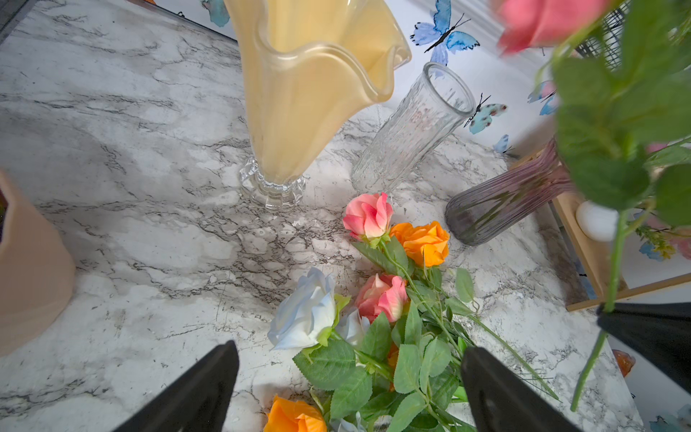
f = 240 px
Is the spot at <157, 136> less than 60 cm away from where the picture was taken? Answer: Yes
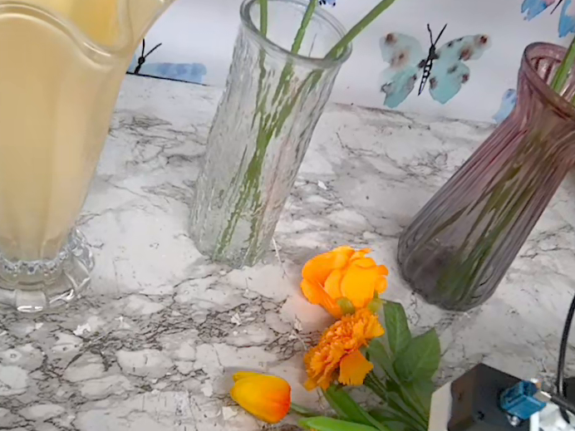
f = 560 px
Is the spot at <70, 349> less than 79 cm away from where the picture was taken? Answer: Yes
